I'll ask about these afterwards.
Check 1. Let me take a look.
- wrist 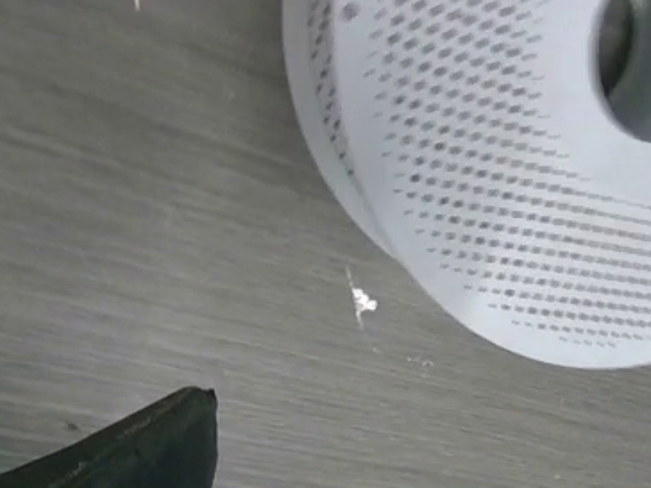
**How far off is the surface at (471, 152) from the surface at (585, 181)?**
~0.036 m

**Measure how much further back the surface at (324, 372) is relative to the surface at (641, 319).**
~0.057 m

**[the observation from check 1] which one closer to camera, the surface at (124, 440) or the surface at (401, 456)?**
the surface at (124, 440)

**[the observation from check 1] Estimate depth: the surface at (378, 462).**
~0.304 m

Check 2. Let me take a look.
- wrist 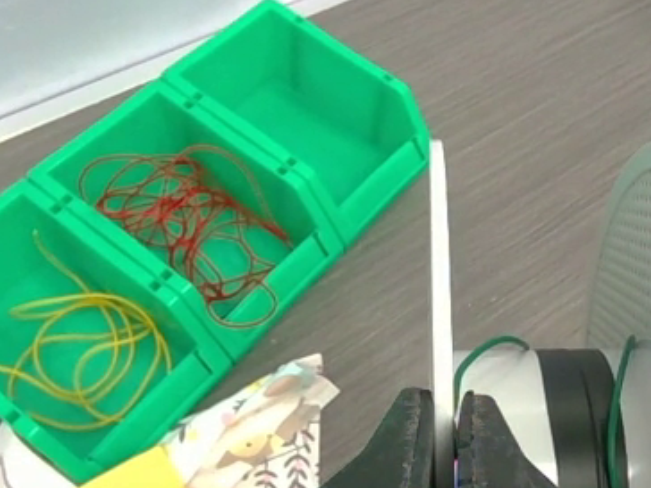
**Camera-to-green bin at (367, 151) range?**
~0.678 m

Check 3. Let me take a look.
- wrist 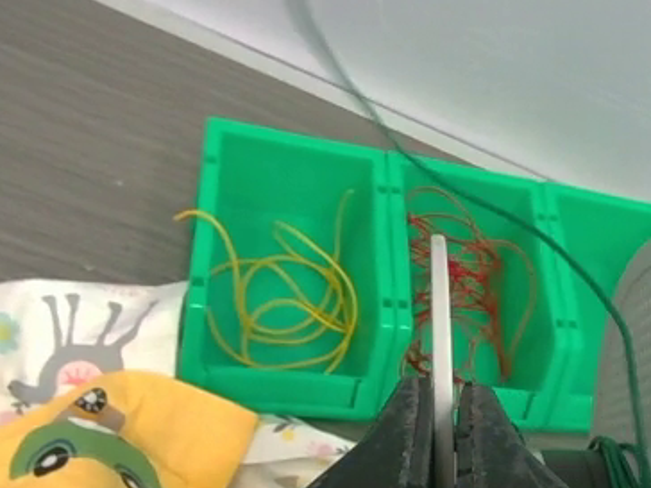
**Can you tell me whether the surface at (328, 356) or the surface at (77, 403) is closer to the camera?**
the surface at (77, 403)

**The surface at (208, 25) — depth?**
~0.695 m

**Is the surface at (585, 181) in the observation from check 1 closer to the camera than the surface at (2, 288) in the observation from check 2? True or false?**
true

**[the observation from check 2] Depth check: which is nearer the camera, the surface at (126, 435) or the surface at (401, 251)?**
the surface at (126, 435)

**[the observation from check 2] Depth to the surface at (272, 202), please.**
~0.598 m

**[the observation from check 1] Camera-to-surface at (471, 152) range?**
~0.202 m

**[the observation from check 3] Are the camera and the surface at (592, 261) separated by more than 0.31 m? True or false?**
true

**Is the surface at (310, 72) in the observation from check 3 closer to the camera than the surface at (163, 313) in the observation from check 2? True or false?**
false

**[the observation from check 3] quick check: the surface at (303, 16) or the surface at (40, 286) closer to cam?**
the surface at (40, 286)

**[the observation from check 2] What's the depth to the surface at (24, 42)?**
~0.666 m

